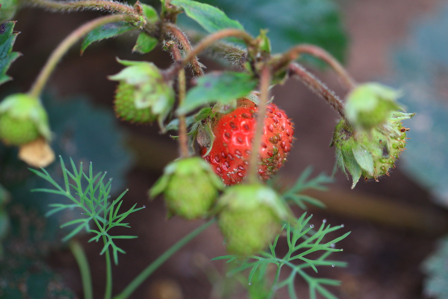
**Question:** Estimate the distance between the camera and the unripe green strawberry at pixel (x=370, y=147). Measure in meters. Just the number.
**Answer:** 0.110

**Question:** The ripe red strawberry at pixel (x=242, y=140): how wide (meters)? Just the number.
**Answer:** 0.015

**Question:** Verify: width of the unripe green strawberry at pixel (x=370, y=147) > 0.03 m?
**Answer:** No

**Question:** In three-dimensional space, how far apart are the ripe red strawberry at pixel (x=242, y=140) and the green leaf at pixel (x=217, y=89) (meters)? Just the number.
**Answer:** 0.021

